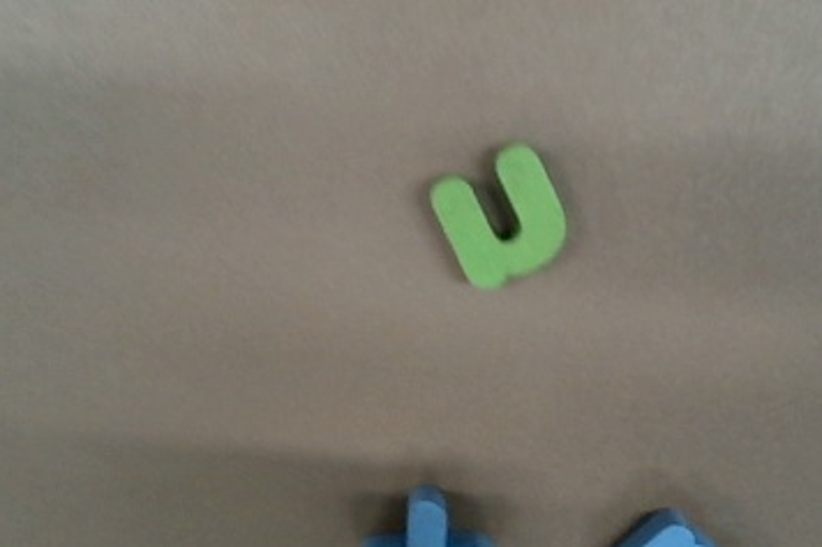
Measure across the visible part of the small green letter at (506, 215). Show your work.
True size ≈ 2.3 cm
Edges: (451, 242), (555, 192)
Apparent size = √((555 − 451)² + (242 − 192)²) = 115 px
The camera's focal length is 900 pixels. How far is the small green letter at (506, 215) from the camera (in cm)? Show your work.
Distance = focal length × true size ÷ apparent size = 900 × 2.3 ÷ 115 = 18.0 cm
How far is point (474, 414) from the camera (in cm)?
19.7
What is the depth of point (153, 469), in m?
0.201
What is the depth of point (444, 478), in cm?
20.0
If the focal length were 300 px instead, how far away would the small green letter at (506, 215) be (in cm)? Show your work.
Distance = focal length × true size ÷ apparent size = 300 × 2.3 ÷ 115 = 6.0 cm
